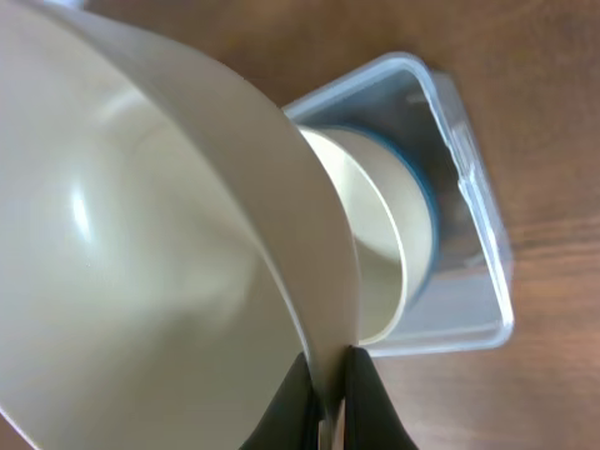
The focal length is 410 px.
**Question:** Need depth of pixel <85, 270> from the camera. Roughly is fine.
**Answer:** 185 mm

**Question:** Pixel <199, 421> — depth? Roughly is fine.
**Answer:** 164 mm

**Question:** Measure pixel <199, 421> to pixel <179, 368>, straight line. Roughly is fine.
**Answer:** 26 mm

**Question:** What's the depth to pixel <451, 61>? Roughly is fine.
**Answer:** 297 mm

